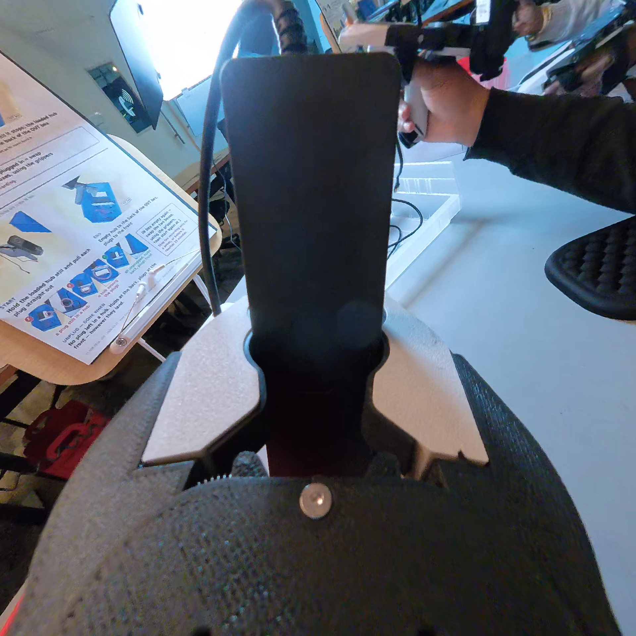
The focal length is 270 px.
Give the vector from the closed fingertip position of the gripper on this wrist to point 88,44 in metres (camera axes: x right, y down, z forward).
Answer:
(-3.078, -3.660, 3.432)

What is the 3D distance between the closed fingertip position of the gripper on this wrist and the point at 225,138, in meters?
3.734

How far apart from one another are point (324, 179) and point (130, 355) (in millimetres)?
2586

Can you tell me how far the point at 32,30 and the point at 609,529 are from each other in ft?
19.246

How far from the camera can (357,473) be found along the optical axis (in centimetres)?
10.9

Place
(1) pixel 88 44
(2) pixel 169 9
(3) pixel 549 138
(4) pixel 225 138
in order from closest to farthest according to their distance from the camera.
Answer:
(3) pixel 549 138 < (2) pixel 169 9 < (4) pixel 225 138 < (1) pixel 88 44

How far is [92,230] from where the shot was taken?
1.232 feet

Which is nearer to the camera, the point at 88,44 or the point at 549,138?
the point at 549,138

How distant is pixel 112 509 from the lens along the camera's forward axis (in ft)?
0.169

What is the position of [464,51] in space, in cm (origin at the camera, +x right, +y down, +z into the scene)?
(15.9, -28.8, 28.8)

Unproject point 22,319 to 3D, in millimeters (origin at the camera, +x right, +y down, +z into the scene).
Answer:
(-351, 1, 317)

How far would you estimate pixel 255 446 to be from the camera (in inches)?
2.94

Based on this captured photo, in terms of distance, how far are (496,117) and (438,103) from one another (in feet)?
0.221

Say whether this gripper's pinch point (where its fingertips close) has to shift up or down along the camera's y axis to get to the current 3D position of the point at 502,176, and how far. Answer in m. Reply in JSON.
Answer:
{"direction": "up", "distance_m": 0.259}

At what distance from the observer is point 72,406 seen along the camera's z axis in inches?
62.17

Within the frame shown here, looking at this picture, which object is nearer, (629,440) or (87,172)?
(629,440)

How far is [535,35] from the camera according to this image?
0.693 metres

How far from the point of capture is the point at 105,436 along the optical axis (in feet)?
0.211

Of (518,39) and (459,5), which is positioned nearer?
(518,39)

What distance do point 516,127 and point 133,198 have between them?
0.525 meters

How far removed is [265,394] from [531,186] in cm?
58.9

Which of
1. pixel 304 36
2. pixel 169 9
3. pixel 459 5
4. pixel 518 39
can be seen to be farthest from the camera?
pixel 459 5

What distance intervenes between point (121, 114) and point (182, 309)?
3.834 meters

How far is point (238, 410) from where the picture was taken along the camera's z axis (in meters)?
0.071

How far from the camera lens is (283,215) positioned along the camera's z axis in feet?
0.245

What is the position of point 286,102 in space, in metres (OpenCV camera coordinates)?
(-0.008, -0.052, 0.064)

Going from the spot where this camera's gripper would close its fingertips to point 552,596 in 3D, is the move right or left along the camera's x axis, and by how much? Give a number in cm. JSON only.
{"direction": "right", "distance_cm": 3.5}
